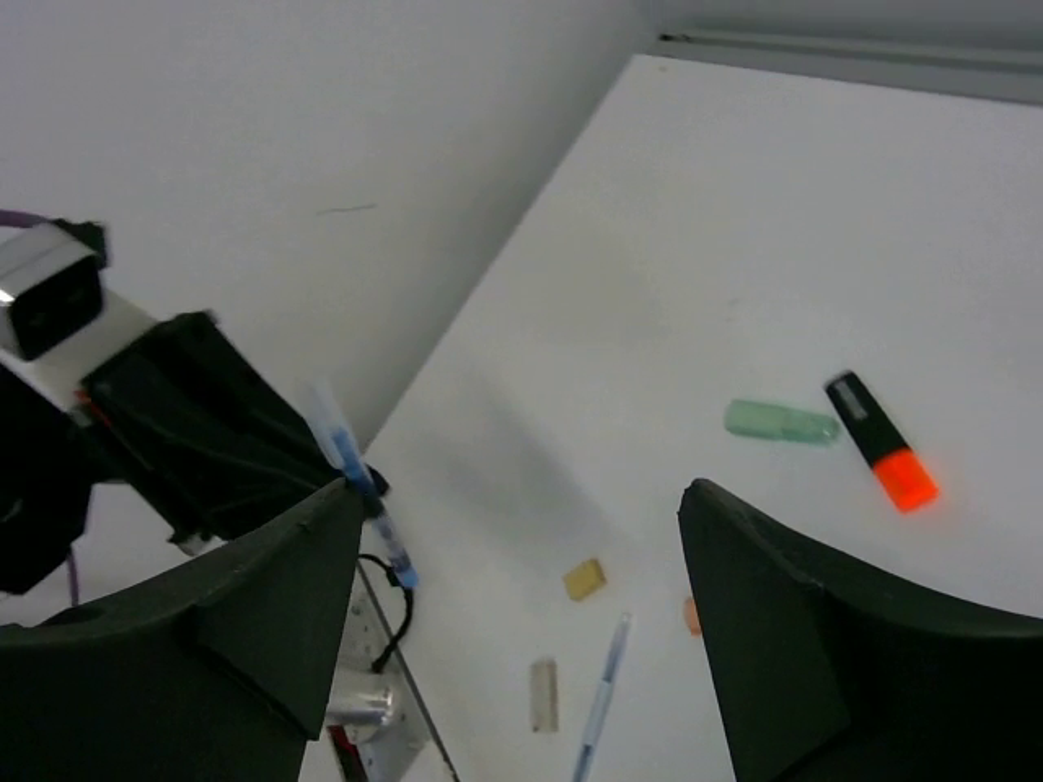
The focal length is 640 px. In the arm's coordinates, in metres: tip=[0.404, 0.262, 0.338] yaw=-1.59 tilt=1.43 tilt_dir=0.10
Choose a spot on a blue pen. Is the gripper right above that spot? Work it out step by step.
Blue pen: at (607, 685)
Going straight down, the gripper lands at: (911, 657)
Offset right in the picture ≈ -0.220 m
Offset up in the picture ≈ 0.003 m
Picture right, in the arm's axes = (cos(yaw), sin(yaw)) = (cos(-1.59), sin(-1.59)) = (-0.019, -1.000)
Picture up, in the arm's axes = (-sin(yaw), cos(yaw)) = (1.000, -0.019)
Move = offset right × picture right + offset up × picture up = -0.220 × (-0.019, -1.000) + 0.003 × (1.000, -0.019) = (0.007, 0.220) m
Target = tip + move = (0.404, 0.262) + (0.007, 0.220) = (0.411, 0.482) m
Distance to move = √(0.007² + 0.220²) = 0.220 m
Lined up (within 0.02 m)? 0.220 ≥ 0.02, so no
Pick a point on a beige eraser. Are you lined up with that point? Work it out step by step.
Beige eraser: at (584, 579)
Going straight down, the gripper lands at: (911, 657)
Offset right in the picture ≈ -0.230 m
Offset up in the picture ≈ 0.087 m
Picture right, in the arm's axes = (cos(yaw), sin(yaw)) = (cos(-1.59), sin(-1.59)) = (-0.019, -1.000)
Picture up, in the arm's axes = (-sin(yaw), cos(yaw)) = (1.000, -0.019)
Move = offset right × picture right + offset up × picture up = -0.230 × (-0.019, -1.000) + 0.087 × (1.000, -0.019) = (0.091, 0.228) m
Target = tip + move = (0.404, 0.262) + (0.091, 0.228) = (0.495, 0.490) m
Distance to move = √(0.091² + 0.228²) = 0.245 m
Lined up (within 0.02 m)? 0.245 ≥ 0.02, so no
